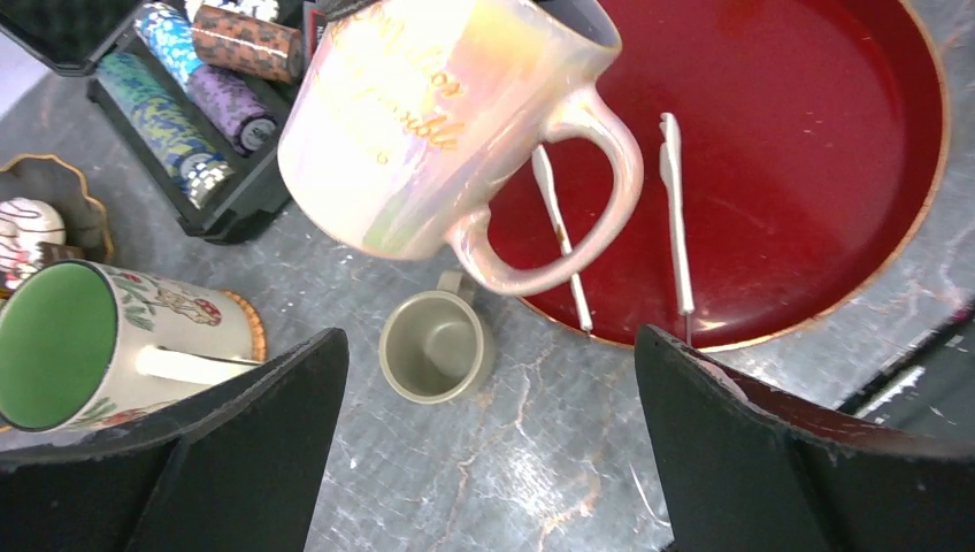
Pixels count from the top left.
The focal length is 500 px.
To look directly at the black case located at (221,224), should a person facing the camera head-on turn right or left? Right
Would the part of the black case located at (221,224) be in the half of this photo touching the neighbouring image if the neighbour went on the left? Yes
